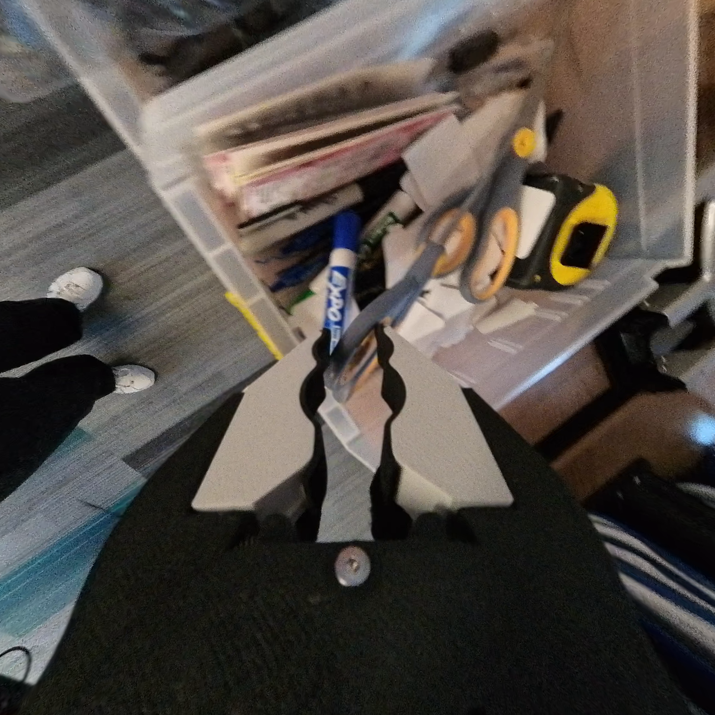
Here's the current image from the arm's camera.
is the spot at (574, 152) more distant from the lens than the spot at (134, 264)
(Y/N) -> N
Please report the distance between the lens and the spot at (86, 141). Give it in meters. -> 0.985 m
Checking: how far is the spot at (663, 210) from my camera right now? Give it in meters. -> 0.217 m
